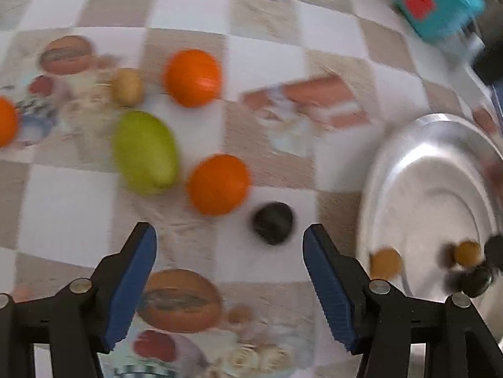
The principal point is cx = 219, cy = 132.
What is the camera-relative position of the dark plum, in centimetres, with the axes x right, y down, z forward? (2.7, 4.3, 16.5)
